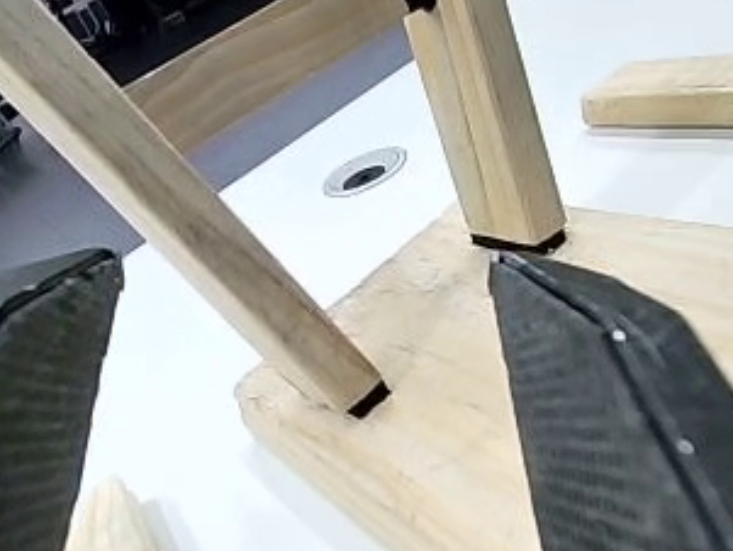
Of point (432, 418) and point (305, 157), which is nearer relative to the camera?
point (432, 418)

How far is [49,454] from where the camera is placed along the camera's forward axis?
0.078m

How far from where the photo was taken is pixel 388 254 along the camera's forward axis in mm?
371

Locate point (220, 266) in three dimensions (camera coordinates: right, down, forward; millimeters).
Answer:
(-41, -3, 203)

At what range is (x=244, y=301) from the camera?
0.208m

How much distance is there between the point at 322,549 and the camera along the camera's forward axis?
233 mm

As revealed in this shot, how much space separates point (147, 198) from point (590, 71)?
345 millimetres

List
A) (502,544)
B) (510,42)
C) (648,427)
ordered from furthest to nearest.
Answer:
(510,42)
(502,544)
(648,427)

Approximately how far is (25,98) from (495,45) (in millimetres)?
148

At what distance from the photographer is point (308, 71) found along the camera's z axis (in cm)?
22.6

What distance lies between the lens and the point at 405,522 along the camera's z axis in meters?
0.193

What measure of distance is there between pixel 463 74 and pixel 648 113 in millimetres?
150

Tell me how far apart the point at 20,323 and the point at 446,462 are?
0.489 ft

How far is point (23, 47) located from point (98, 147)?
2.9 cm

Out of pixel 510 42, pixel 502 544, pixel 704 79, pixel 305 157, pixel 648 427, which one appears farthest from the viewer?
pixel 305 157

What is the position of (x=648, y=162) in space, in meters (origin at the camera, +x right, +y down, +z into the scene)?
(0.127, -0.052, 0.341)

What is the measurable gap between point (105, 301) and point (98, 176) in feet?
0.367

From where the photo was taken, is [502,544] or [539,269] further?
[502,544]

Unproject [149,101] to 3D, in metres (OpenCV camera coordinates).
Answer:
(-0.061, -0.049, 0.200)

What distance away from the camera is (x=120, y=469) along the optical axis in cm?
31.1

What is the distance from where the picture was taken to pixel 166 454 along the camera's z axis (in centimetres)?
30.6

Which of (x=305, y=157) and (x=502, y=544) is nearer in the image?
(x=502, y=544)

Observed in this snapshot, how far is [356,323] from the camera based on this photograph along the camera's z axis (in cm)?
27.9
